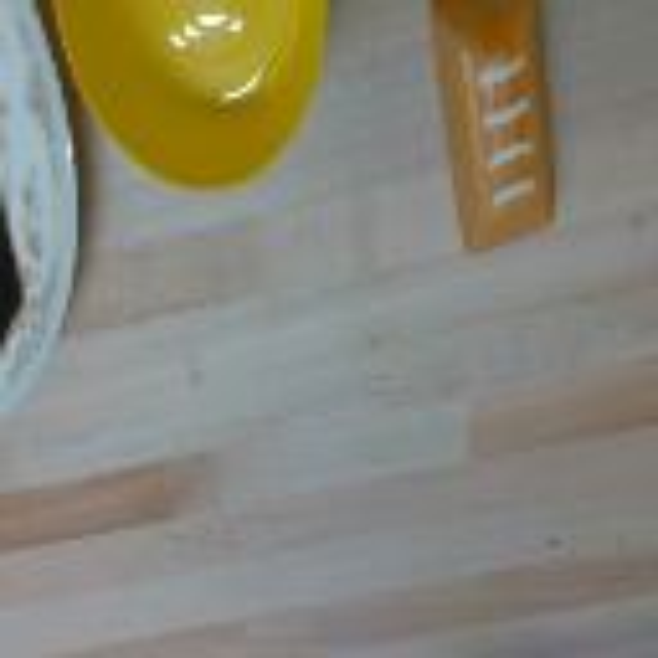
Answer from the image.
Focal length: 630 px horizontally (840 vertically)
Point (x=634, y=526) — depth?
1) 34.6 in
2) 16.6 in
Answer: 2) 16.6 in
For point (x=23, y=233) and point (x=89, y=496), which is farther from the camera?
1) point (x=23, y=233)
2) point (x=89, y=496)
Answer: 2) point (x=89, y=496)
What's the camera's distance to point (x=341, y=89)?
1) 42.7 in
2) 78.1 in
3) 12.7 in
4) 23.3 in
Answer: 3) 12.7 in
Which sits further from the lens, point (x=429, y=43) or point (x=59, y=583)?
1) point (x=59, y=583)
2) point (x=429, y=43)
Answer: 1) point (x=59, y=583)
